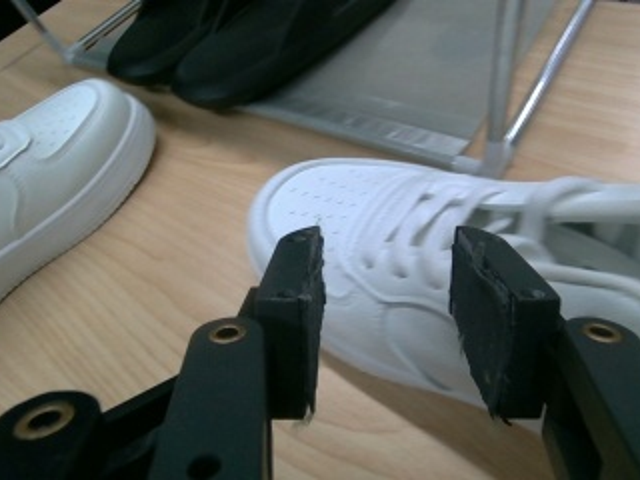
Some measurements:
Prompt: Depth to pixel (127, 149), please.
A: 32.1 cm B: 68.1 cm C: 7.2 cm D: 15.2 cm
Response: A

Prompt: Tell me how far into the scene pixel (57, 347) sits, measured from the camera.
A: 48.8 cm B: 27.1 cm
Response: B

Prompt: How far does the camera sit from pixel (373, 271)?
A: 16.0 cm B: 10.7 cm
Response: A

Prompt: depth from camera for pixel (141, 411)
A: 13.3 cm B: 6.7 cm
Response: B

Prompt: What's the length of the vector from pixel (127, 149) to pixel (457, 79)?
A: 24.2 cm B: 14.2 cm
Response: A

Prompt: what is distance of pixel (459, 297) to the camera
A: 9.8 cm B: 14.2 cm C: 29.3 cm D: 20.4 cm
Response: A

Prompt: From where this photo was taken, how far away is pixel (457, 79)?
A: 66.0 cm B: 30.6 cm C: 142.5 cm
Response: B

